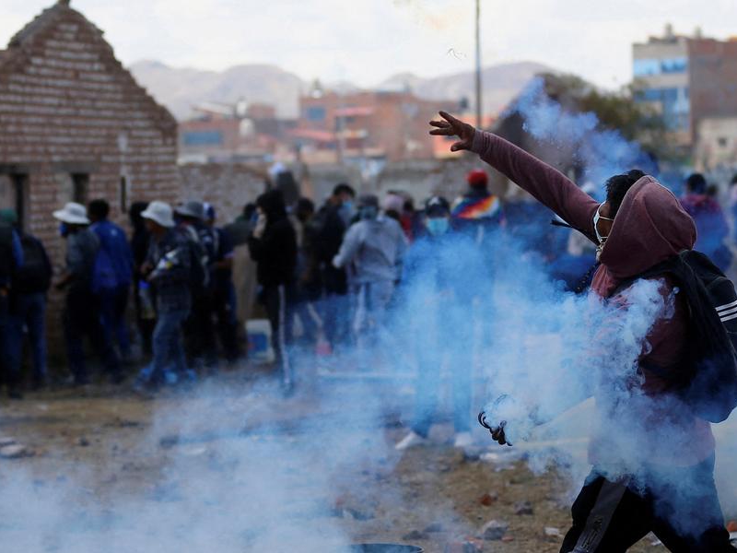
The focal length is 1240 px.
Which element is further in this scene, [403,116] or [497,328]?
[403,116]

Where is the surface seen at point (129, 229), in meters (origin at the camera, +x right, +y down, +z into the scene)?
(-2.85, -0.57, 14.76)

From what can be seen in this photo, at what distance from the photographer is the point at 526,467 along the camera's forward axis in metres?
7.31

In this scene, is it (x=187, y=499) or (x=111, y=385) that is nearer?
(x=187, y=499)

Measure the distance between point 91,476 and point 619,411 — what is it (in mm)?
4552

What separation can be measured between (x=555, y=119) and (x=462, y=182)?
85.0 ft

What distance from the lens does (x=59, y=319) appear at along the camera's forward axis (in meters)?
13.4

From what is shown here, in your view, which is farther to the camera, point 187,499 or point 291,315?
point 291,315

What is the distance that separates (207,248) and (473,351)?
4.12 m

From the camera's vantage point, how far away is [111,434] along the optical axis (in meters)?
9.21

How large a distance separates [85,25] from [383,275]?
19.5 ft

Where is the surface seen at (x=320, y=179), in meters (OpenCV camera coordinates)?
(-1.66, -3.34, 42.53)

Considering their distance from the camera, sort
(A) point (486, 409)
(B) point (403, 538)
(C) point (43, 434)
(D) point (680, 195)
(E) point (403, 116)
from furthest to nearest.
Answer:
(E) point (403, 116) > (D) point (680, 195) > (C) point (43, 434) > (B) point (403, 538) > (A) point (486, 409)

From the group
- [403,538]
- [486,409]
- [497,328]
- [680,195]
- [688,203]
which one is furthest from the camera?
[680,195]

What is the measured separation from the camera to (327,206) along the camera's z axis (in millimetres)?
12523

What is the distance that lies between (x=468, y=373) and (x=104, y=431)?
2971 mm

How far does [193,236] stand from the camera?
1047cm

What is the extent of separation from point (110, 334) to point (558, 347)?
319 inches

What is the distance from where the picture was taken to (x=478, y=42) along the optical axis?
6.33 metres

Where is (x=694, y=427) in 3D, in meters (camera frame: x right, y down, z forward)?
(1.02, 0.47, 3.86)

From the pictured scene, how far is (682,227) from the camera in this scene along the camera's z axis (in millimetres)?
3789

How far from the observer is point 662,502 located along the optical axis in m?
3.91

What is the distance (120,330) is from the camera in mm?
12215
